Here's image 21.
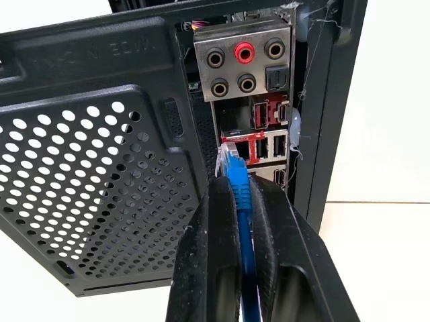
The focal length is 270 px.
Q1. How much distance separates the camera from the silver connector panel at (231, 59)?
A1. approx. 0.103 meters

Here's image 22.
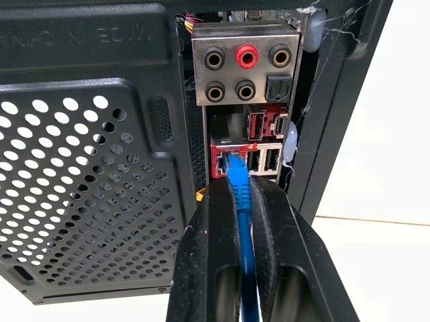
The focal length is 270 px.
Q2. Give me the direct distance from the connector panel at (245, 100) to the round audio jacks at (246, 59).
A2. approx. 0.015 meters

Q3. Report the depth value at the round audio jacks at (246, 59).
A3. approx. 0.094 meters

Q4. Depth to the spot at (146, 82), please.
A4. approx. 0.093 meters

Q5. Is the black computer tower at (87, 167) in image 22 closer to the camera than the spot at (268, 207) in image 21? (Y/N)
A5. N

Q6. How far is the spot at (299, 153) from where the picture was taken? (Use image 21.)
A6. approx. 0.133 meters

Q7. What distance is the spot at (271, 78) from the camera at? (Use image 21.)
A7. approx. 0.108 meters

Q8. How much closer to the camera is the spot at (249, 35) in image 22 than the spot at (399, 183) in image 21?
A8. 0.152 meters

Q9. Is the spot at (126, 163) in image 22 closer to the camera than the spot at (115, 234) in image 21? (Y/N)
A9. Y

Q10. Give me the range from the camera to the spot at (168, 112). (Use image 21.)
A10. approx. 0.115 meters

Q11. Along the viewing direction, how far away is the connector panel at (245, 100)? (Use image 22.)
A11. approx. 0.102 meters

